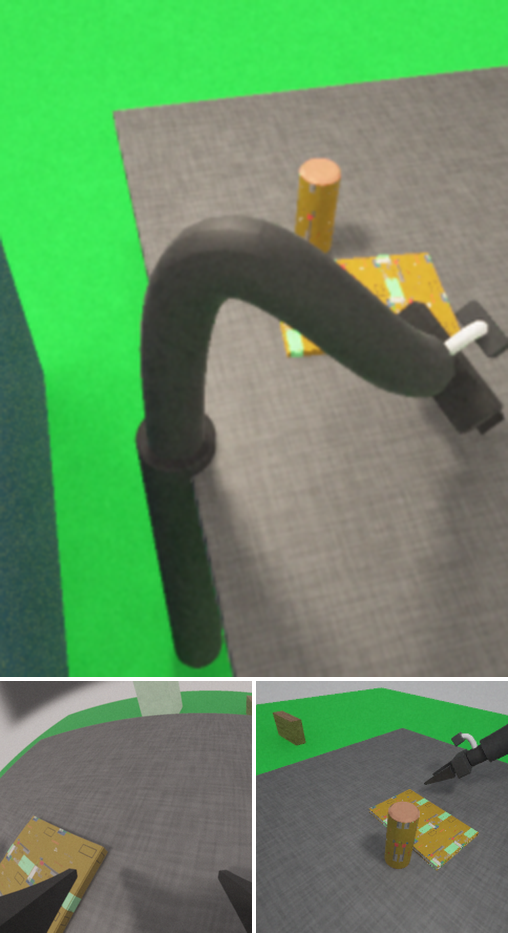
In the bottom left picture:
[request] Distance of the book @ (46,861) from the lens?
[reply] Approx. 17.8 centimetres
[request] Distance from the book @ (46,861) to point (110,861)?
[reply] Approx. 7.8 centimetres
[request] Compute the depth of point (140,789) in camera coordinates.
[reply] Approx. 22.4 centimetres
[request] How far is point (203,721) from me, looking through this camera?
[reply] Approx. 31.8 centimetres
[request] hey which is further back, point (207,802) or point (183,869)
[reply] Point (207,802)
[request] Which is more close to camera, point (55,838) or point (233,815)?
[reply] Point (233,815)
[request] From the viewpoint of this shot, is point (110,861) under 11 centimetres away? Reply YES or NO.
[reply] NO
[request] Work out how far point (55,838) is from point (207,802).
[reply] Approx. 18.5 centimetres
